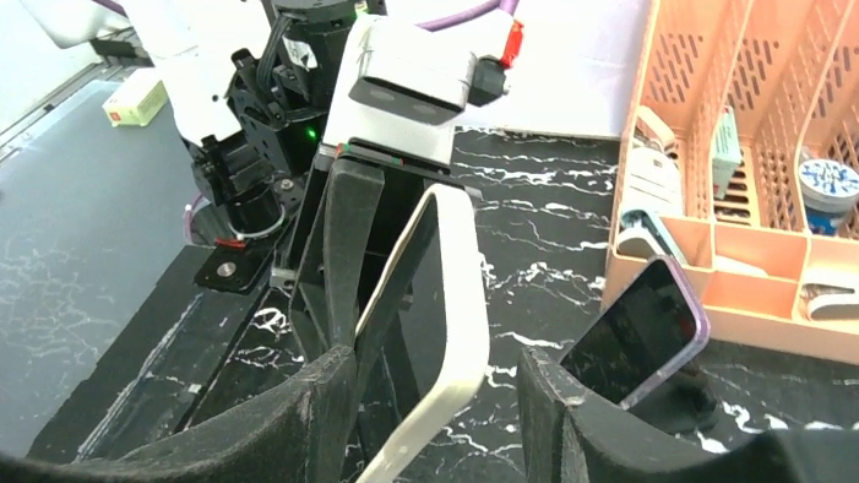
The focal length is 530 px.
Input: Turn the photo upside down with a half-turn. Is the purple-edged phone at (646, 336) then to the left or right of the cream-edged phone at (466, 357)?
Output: Left.
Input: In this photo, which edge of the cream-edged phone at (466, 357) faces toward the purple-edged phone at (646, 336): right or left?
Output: Right.
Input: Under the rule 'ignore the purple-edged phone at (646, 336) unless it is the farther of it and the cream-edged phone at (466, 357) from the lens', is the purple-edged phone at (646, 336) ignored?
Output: No.
